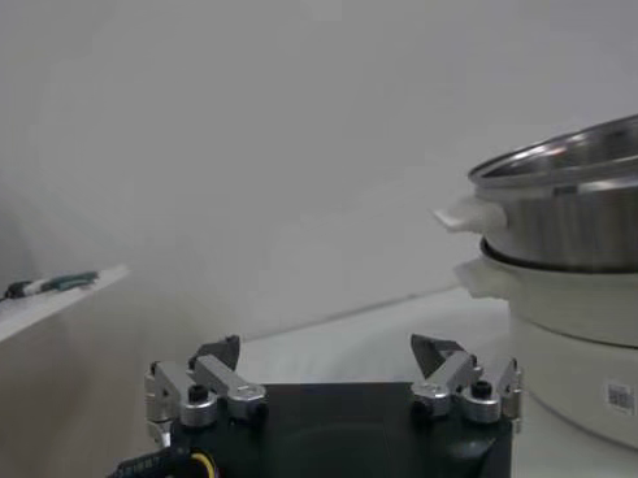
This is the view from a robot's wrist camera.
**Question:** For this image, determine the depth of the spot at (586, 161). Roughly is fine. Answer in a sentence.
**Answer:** The spot at (586, 161) has a depth from the camera of 49 cm.

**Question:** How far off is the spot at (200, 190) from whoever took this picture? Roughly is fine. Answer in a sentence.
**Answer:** The scene depth at the spot at (200, 190) is 76 cm.

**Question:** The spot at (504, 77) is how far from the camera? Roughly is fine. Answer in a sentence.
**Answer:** From the viewpoint of this photo, the spot at (504, 77) is 68 cm away.

